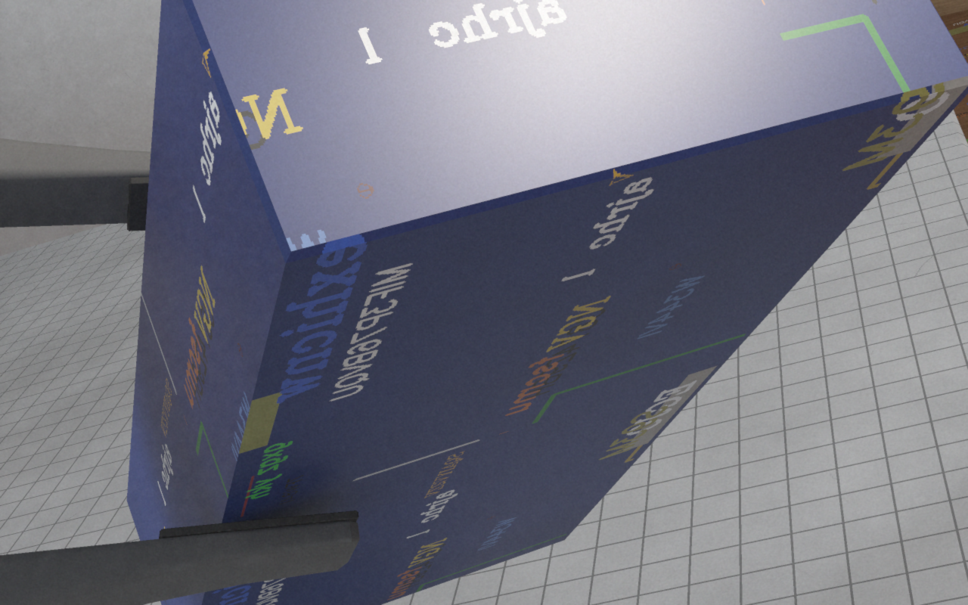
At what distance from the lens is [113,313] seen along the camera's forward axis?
2.493 ft

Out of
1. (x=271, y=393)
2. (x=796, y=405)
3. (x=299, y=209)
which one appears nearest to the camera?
(x=299, y=209)

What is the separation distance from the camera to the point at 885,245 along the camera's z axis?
1.724 feet

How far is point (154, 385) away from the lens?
26.1cm

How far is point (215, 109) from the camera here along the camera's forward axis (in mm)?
170

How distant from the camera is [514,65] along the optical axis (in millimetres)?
176

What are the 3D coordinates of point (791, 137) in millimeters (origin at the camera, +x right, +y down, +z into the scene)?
(36, -20, 184)

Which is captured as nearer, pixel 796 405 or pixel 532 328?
pixel 532 328

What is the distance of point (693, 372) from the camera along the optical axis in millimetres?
266

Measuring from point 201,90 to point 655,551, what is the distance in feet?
0.848

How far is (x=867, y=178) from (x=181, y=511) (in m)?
0.132

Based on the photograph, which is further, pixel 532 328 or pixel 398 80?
pixel 532 328

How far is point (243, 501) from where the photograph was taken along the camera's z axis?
0.754ft

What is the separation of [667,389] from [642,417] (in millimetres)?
13

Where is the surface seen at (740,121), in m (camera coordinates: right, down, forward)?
(0.030, -0.021, 0.180)

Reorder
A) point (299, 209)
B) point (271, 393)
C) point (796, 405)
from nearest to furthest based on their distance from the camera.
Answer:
point (299, 209)
point (271, 393)
point (796, 405)

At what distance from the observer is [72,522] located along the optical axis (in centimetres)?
54.9

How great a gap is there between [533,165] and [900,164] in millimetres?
63

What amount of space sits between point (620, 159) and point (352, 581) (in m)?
0.158

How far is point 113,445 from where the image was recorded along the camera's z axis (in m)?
0.602

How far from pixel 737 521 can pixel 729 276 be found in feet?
0.631

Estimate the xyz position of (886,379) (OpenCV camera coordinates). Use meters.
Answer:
(0.115, 0.022, 0.444)

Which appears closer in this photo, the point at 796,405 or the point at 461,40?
the point at 461,40
